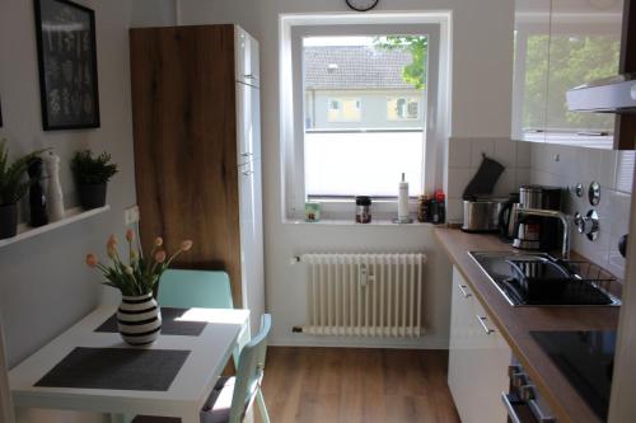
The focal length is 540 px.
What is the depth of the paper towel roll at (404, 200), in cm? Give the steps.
Edges: (402, 172), (404, 223)
True span: about 32.3 cm
Span in the image = sqrt((404 - 402)^2 + (223 - 172)^2) = 51 px
Depth = focal length * true span / span in the image = 540 * 32.3 / 51 = 342.0 cm
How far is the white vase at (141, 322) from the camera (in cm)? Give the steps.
Edges: (139, 295), (139, 345)
True span: about 18.1 cm
Span in the image = 345 - 295 = 50 px
Depth = focal length * true span / span in the image = 540 * 18.1 / 50 = 195.5 cm
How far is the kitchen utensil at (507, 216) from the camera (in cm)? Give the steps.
Edges: (512, 192), (503, 237)
True span: about 24.9 cm
Span in the image = sqrt((512 - 503)^2 + (237 - 192)^2) = 46 px
Depth = focal length * true span / span in the image = 540 * 24.9 / 46 = 292.3 cm
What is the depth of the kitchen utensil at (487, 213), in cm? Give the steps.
Edges: (463, 201), (506, 200)
True span: about 24.8 cm
Span in the image = sqrt((506 - 463)^2 + (201 - 200)^2) = 43 px
Depth = focal length * true span / span in the image = 540 * 24.8 / 43 = 311.4 cm
